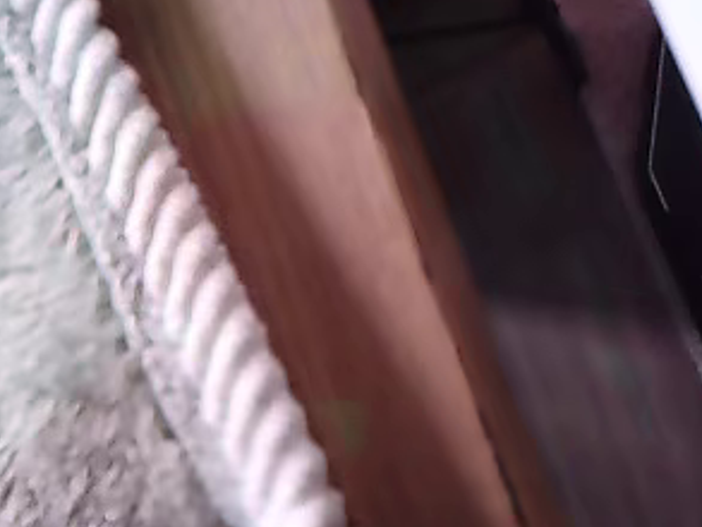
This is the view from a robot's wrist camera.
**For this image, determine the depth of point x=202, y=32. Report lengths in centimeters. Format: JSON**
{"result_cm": 14.0}

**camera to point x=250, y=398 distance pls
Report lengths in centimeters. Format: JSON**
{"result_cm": 12.5}

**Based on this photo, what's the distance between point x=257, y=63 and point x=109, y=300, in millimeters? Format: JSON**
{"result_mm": 35}

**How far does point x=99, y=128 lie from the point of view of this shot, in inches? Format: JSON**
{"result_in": 5.4}

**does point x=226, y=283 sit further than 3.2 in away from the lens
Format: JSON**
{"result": true}

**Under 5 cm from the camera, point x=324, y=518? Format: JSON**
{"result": false}

